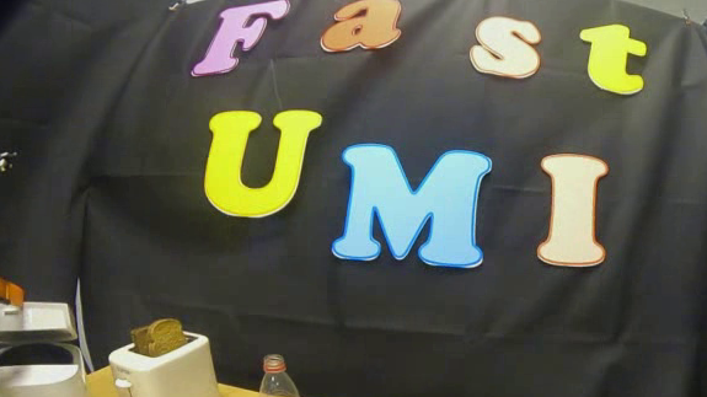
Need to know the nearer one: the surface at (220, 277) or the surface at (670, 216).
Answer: surface at (670, 216)
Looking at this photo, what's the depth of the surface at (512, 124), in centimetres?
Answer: 96
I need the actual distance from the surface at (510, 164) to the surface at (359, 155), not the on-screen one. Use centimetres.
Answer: 39
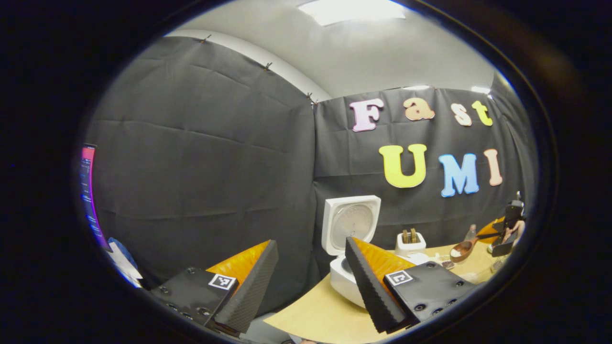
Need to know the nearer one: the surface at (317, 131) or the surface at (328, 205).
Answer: surface at (328, 205)
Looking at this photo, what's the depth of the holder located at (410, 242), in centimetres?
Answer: 48
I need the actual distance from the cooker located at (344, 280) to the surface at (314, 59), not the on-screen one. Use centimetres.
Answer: 315
